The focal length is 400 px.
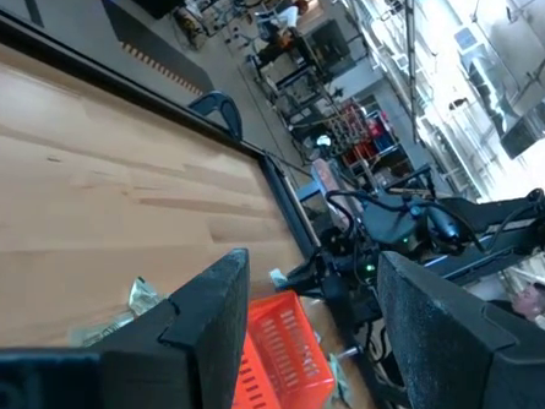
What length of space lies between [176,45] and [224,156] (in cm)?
333.0

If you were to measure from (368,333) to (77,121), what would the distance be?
59.7 cm

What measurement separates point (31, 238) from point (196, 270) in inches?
7.15

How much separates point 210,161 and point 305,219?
345 mm

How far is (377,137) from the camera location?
13.513 ft

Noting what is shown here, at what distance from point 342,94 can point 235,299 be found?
14.123 ft

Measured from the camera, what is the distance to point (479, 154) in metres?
3.896

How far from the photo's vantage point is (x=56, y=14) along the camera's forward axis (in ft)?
7.206

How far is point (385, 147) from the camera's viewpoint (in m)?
4.110

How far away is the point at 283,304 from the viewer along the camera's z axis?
0.464 meters

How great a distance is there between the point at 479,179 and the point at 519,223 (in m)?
3.721

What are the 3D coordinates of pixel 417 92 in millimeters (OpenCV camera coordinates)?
(1477, -1143, 3996)

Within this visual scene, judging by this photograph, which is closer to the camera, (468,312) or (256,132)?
(468,312)

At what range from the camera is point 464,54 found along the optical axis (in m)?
3.743

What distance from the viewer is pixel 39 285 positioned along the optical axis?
0.252m

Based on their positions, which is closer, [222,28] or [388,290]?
[388,290]

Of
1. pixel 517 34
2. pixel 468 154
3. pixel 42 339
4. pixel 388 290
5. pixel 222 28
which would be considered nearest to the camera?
pixel 388 290

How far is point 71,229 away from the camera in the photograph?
0.298 metres

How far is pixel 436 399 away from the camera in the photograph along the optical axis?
7.5cm

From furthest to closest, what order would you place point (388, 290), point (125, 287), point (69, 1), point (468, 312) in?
point (69, 1), point (125, 287), point (388, 290), point (468, 312)

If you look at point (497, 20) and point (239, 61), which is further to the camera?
point (239, 61)

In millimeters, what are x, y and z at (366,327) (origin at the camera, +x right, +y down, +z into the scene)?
(178, 232, 741)

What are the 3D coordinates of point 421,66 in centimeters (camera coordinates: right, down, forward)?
(151.6, -139.5, 395.9)
